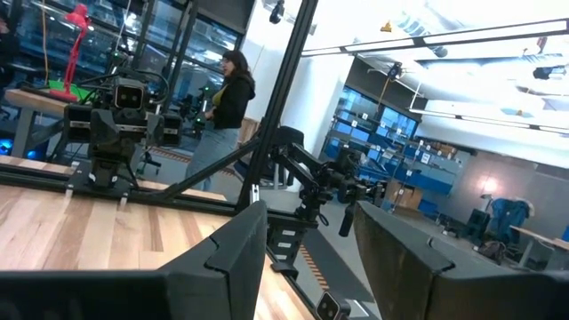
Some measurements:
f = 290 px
Report the depth value at the spot at [81, 132]. A rough figure will do.

0.5 meters

Report the depth value at the spot at [500, 208]. A rough figure will do.

4.3 meters

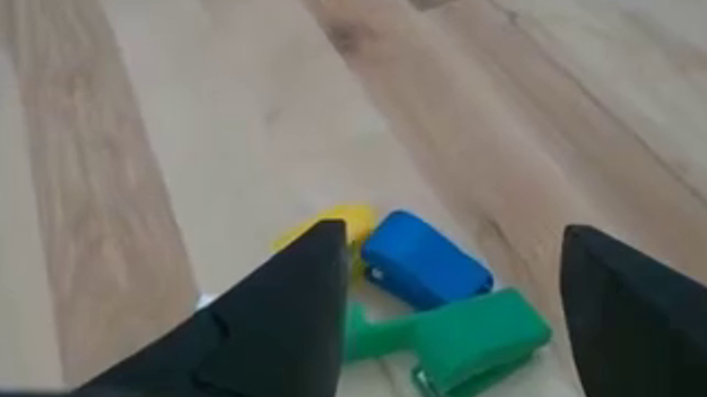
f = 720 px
Report the depth value at the spot at [155, 153]. A rough figure will do.

0.3 meters

Report the depth value at the spot at [439, 100]. A rough figure will do.

0.3 meters

